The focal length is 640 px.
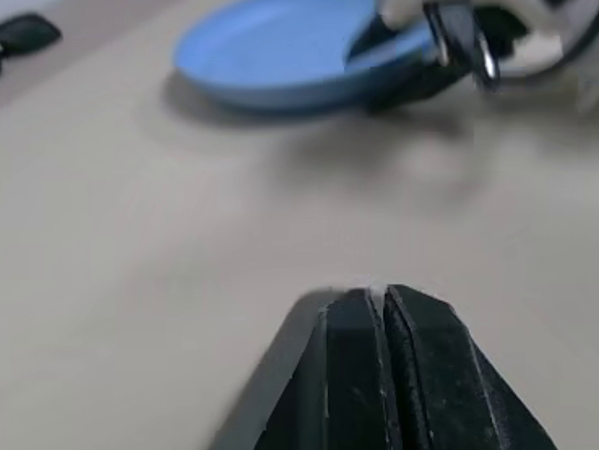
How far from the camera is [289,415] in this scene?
0.07m

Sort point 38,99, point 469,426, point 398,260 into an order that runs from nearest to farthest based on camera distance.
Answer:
point 469,426, point 398,260, point 38,99

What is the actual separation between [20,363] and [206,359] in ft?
0.25

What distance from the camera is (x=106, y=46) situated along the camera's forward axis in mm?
561

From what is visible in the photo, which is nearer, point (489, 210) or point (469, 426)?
point (469, 426)

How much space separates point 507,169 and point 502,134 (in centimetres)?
3.2

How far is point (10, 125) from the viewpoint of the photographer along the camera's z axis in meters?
0.46

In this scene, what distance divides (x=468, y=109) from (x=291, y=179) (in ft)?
0.33

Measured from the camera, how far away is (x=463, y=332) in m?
0.07

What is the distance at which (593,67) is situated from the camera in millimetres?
303

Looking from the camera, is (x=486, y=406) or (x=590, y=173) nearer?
(x=486, y=406)

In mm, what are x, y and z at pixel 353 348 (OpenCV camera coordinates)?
(6, 14, 73)

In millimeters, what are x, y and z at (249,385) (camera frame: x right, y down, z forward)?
(-17, 54, 214)

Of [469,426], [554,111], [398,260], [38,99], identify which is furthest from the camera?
[38,99]

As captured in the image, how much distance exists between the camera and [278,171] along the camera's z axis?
1.072 ft

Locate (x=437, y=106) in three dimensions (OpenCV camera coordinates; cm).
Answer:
(7.4, -6.3, 34.6)

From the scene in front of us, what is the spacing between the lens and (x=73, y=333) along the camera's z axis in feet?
0.84

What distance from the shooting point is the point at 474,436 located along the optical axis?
0.06 metres

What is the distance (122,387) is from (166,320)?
0.03 m

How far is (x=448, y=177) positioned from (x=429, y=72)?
77 mm

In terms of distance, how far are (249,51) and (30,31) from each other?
0.861 ft

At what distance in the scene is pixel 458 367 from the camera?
70 mm
